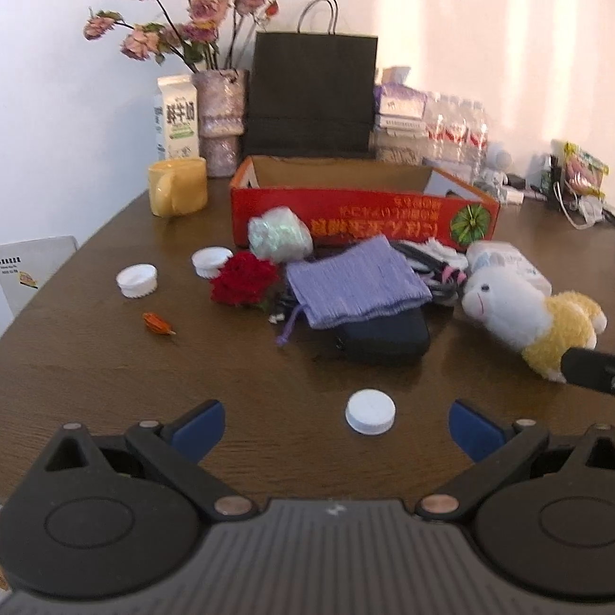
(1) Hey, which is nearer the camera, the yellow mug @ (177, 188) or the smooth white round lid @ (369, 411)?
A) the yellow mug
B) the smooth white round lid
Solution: B) the smooth white round lid
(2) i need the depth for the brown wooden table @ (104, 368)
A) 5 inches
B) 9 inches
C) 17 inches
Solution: B) 9 inches
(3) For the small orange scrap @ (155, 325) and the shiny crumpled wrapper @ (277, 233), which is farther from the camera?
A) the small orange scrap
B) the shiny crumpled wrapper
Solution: B) the shiny crumpled wrapper
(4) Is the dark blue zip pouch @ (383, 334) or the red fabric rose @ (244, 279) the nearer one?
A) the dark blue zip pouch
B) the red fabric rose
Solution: A) the dark blue zip pouch
